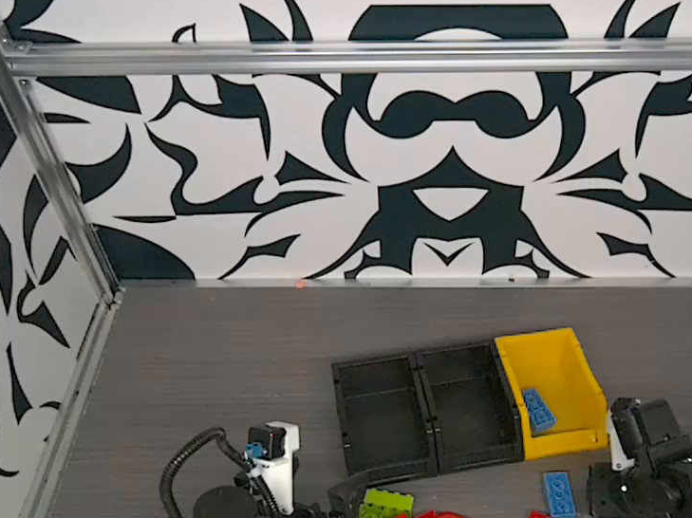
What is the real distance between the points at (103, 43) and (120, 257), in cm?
39.3
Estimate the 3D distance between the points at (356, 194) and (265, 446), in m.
0.561
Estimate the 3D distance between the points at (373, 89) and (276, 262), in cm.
36.6
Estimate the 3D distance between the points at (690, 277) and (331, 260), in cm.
64.3
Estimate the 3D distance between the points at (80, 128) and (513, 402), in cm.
74.3
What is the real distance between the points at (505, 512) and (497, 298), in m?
0.423
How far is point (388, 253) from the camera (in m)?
1.252
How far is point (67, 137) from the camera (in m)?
1.058
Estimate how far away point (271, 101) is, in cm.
102.5
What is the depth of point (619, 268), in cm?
128.1
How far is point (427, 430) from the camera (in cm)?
96.5
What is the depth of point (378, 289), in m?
1.248
